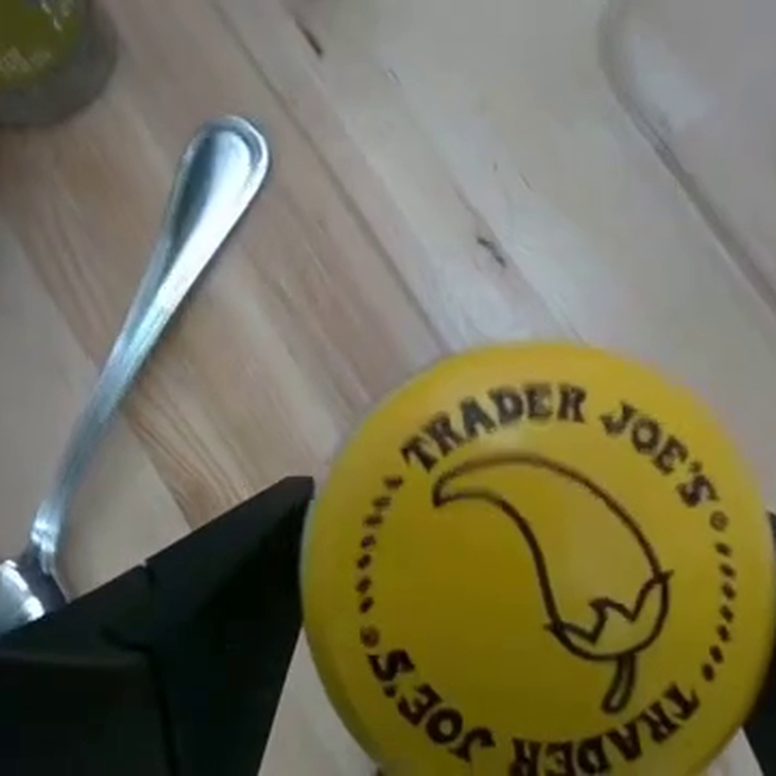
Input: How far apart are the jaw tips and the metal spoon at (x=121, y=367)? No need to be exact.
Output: Looks like 4 in.
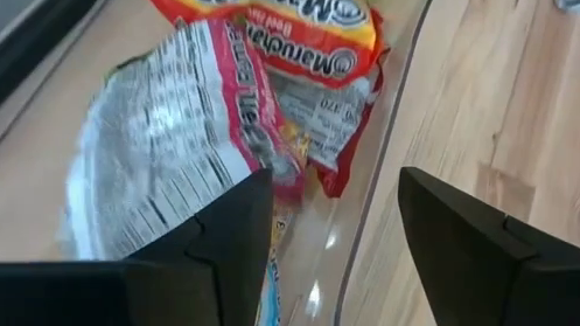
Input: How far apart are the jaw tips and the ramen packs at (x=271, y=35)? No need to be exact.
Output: Looks like 4 in.
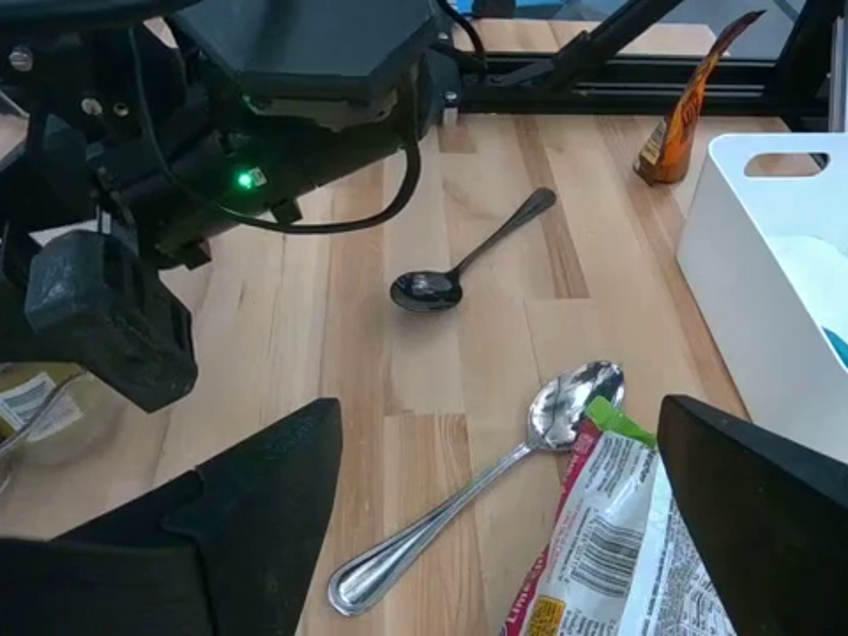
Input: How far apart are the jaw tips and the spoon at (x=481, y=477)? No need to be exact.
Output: Looks like 7 in.
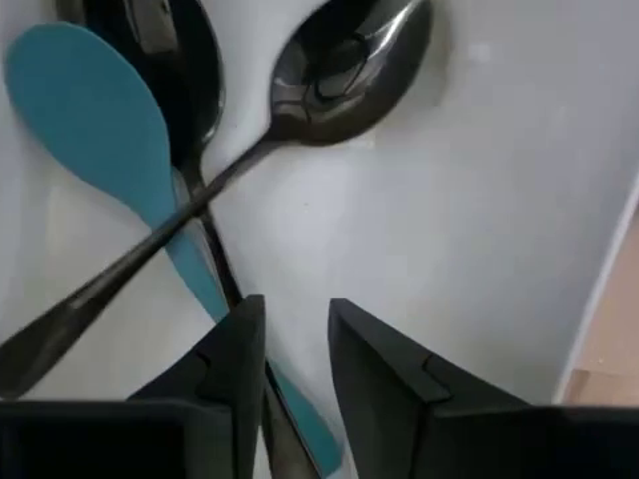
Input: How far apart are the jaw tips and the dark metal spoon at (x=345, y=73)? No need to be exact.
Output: Looks like 3 in.
